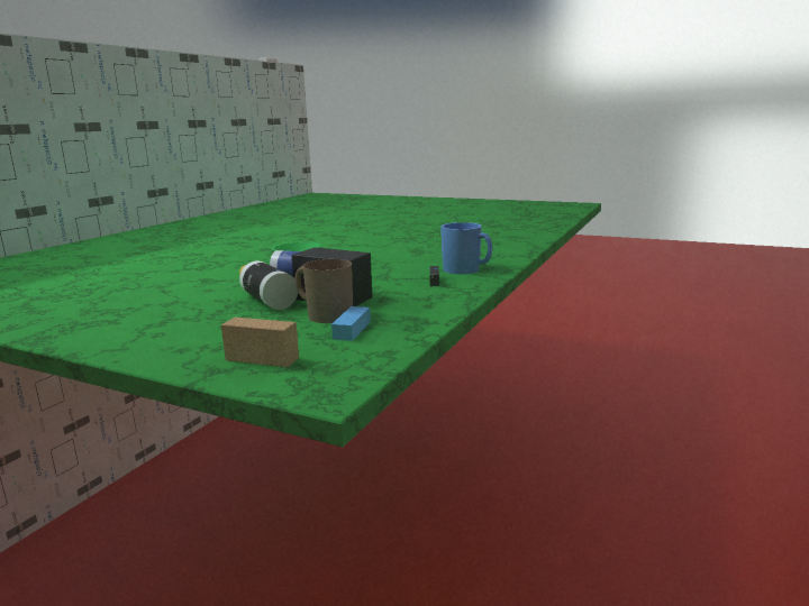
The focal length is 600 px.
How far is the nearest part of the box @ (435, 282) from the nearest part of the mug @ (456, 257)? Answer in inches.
1.3 inches.
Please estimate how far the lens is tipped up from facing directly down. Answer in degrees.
73°.
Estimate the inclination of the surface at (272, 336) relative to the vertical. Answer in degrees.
1°.
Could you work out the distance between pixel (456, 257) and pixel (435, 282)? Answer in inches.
3.8 inches.
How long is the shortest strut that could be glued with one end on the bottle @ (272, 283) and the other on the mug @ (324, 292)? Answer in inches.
0.4 inches.
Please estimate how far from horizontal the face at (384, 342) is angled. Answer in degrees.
0°.
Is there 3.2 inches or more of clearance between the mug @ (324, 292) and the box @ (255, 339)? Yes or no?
Yes.
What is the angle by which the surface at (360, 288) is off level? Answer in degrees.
90°.
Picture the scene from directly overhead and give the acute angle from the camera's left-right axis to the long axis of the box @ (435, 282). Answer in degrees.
88°.
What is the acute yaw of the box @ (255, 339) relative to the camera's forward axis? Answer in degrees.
72°.
